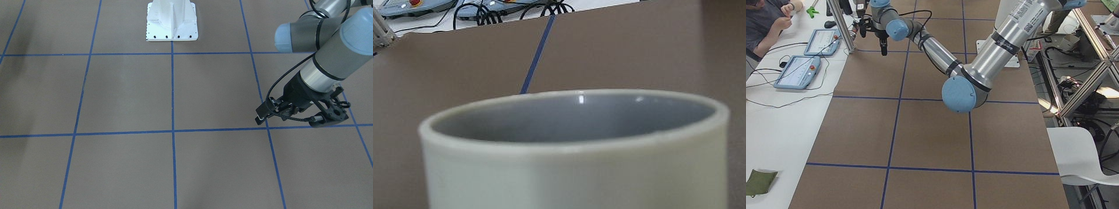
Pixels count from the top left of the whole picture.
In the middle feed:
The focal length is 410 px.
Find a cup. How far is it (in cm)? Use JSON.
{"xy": [576, 201], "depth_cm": 9.5}
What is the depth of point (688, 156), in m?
0.104
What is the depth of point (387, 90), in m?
0.758
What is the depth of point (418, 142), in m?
0.622
